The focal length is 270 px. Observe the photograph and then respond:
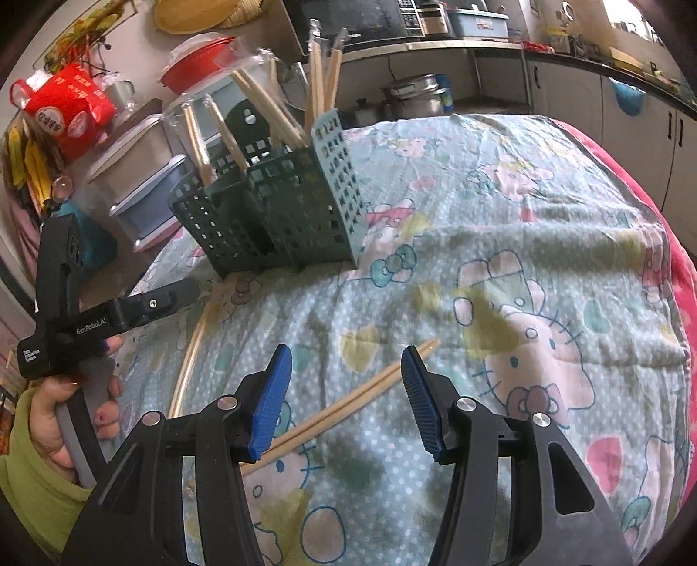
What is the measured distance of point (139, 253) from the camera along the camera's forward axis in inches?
28.26

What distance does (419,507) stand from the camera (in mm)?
91

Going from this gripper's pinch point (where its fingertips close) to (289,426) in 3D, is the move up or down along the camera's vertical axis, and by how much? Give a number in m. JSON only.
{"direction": "down", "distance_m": 0.049}

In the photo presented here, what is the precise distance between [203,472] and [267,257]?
221 millimetres

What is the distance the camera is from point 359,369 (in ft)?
0.520

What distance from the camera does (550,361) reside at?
114 millimetres

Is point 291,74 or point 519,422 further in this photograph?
point 291,74

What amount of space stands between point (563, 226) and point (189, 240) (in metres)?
0.519

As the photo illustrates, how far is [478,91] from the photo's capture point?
112.5 centimetres

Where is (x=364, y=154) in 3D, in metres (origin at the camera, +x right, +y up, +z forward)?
(0.030, 0.217, 0.403)

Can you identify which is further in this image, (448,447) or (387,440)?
(387,440)

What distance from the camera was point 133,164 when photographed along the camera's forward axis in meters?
0.559

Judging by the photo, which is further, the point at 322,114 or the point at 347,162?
the point at 347,162

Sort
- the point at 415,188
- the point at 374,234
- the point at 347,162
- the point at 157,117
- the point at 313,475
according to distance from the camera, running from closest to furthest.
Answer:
1. the point at 313,475
2. the point at 347,162
3. the point at 374,234
4. the point at 415,188
5. the point at 157,117

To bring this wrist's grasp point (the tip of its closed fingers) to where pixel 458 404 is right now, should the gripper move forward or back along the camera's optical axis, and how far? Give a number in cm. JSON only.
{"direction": "back", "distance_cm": 5.6}

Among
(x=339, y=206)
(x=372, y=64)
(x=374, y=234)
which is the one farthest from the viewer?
(x=372, y=64)

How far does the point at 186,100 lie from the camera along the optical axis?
504 mm

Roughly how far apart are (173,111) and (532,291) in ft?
2.860

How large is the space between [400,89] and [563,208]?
0.827 m

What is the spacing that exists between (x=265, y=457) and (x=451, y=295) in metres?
0.159

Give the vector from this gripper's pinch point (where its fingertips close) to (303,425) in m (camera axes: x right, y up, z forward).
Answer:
(-0.026, -0.045, 0.012)

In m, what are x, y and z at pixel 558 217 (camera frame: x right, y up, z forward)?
(0.195, 0.063, 0.182)

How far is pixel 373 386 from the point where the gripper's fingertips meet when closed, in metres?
0.031

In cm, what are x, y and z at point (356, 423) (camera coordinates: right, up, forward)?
(0.6, -7.6, 13.4)

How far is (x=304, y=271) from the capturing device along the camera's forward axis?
0.788ft

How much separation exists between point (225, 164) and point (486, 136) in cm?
39.0

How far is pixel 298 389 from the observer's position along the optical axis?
0.162 meters
